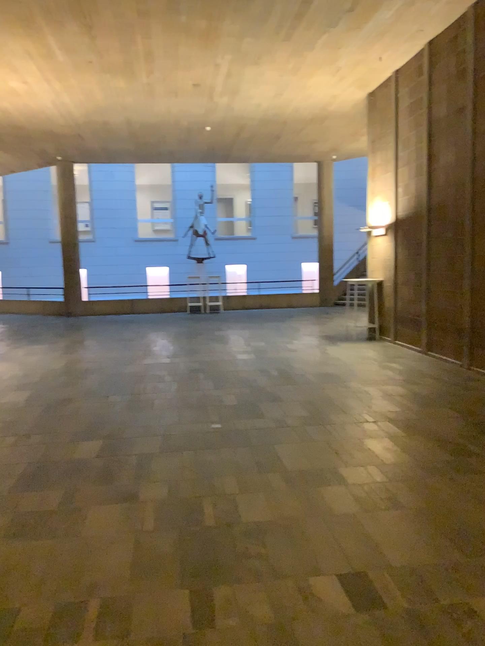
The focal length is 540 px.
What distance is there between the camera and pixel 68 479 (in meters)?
3.86

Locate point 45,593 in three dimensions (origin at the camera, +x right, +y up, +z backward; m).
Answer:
(-0.93, -1.32, -2.55)

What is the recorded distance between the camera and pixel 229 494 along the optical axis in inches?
140

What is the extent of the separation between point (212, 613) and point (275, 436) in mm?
2379

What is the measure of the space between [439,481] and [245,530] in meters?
1.49

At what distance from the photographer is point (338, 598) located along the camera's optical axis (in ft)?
8.09

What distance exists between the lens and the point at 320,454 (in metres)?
4.27

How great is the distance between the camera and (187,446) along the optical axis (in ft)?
14.7

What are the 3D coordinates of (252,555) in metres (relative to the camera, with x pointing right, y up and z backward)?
(0.06, -1.26, -2.82)

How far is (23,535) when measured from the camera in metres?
3.09

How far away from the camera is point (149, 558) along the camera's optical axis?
111 inches

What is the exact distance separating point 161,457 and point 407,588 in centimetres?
224

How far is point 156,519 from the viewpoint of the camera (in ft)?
10.6

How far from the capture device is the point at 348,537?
2980mm

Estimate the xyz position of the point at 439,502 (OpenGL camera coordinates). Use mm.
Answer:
(1255, -1181, -3395)
